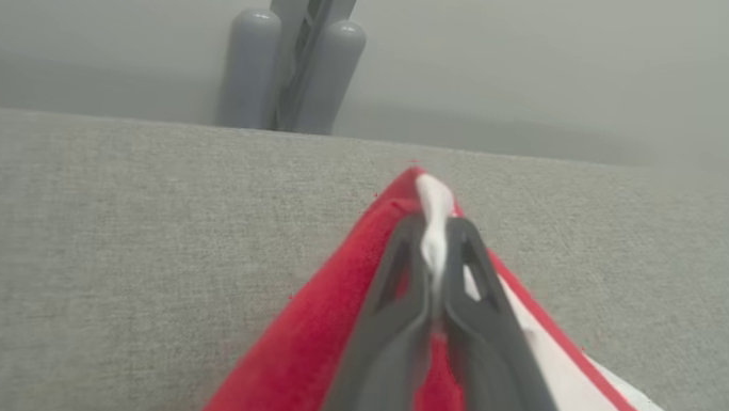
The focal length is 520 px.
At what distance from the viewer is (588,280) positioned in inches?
8.02

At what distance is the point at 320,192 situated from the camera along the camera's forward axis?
18.4cm

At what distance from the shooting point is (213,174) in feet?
0.569

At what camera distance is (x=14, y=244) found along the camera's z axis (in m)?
0.140

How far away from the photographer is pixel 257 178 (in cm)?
17.8

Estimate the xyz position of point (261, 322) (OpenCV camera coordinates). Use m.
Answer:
(-0.027, 0.032, 0.148)

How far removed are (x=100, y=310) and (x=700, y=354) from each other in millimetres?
218

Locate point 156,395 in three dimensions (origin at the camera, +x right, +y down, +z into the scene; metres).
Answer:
(-0.048, 0.044, 0.129)

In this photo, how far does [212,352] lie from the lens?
0.457 feet

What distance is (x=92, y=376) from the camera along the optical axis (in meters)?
0.128

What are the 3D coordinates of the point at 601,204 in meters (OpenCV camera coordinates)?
(0.115, 0.000, 0.240)

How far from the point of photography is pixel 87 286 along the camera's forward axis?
14.0cm

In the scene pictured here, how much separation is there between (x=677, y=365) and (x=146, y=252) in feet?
0.641

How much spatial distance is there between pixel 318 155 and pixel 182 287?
0.229ft

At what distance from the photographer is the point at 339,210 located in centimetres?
18.1
